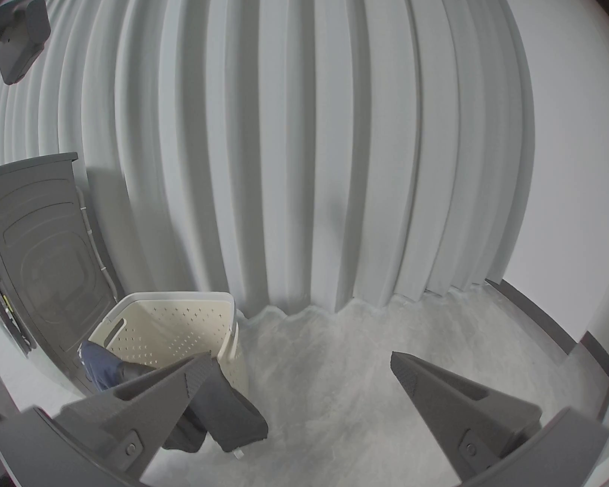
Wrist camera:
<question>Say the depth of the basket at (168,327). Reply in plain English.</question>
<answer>The basket at (168,327) has a depth from the camera of 51.8 cm.</answer>
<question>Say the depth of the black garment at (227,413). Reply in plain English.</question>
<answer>The black garment at (227,413) has a depth from the camera of 28.3 cm.</answer>
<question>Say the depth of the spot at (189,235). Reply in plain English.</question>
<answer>The spot at (189,235) has a depth from the camera of 67.3 cm.</answer>
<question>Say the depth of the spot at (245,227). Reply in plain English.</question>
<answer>The spot at (245,227) has a depth from the camera of 70.6 cm.</answer>
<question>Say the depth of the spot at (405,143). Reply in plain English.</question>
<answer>The spot at (405,143) has a depth from the camera of 64.7 cm.</answer>
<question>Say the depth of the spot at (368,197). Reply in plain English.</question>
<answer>The spot at (368,197) has a depth from the camera of 78.9 cm.</answer>
